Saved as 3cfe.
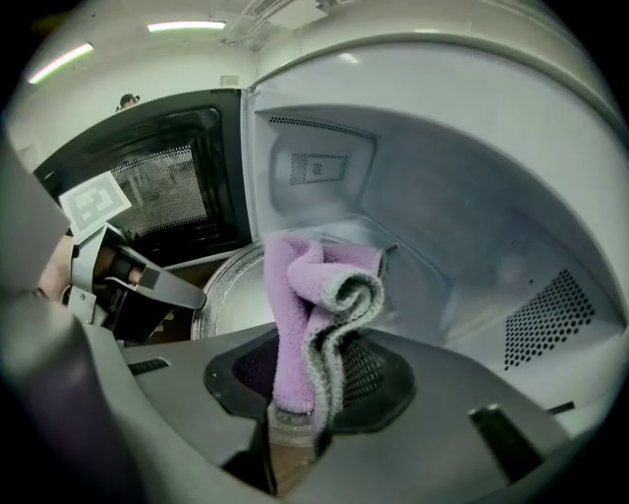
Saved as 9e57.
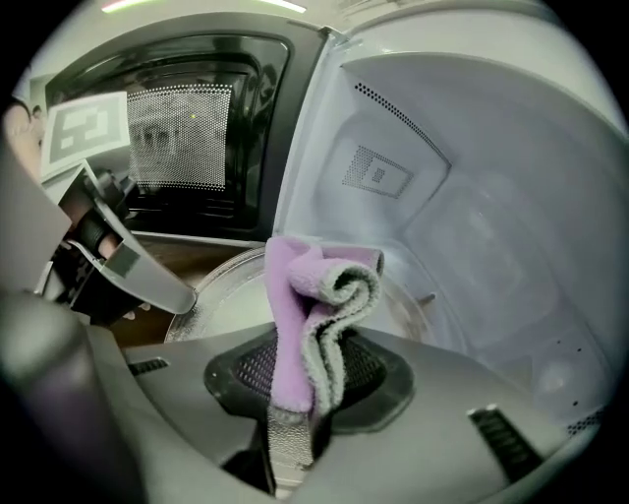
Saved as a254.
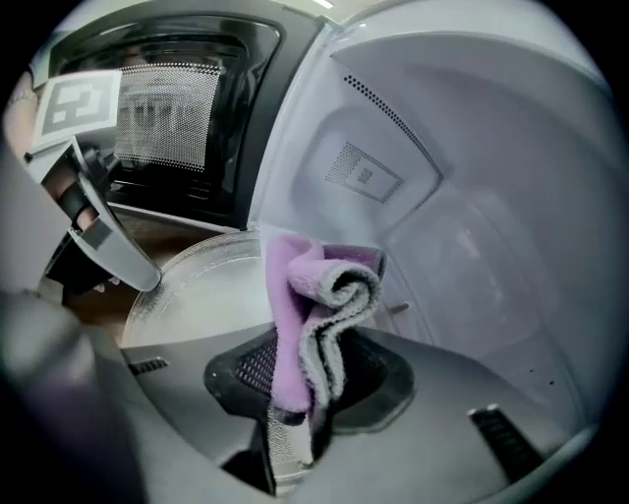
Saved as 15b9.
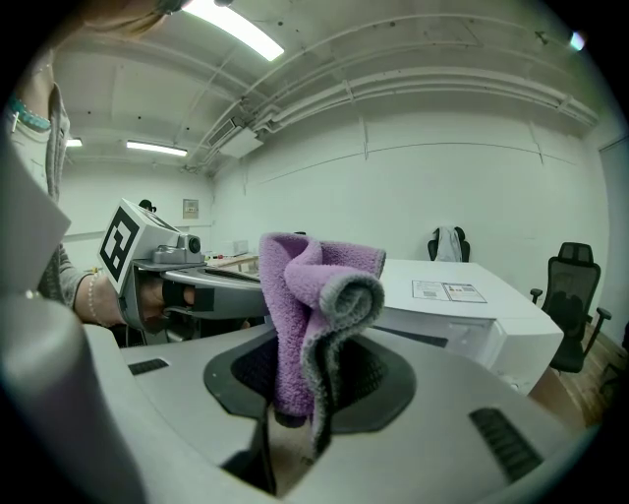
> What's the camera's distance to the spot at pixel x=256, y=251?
294 centimetres
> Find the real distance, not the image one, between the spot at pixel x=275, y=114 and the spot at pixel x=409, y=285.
271 centimetres
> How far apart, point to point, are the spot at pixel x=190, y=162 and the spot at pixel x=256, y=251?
303 centimetres
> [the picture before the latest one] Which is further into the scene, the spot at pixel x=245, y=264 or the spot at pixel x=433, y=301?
the spot at pixel x=433, y=301
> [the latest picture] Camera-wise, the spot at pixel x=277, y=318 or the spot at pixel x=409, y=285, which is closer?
the spot at pixel x=277, y=318
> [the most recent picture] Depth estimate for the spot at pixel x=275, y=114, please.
174 centimetres
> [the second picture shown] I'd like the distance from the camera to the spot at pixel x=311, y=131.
11 centimetres
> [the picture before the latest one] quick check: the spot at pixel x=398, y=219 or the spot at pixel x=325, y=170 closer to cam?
the spot at pixel x=325, y=170
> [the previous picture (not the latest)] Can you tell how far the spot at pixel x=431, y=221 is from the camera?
23 centimetres
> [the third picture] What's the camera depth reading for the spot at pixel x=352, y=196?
22 centimetres
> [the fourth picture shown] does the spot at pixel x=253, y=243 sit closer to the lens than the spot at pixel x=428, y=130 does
no
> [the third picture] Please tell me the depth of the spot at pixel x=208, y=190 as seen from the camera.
15 centimetres
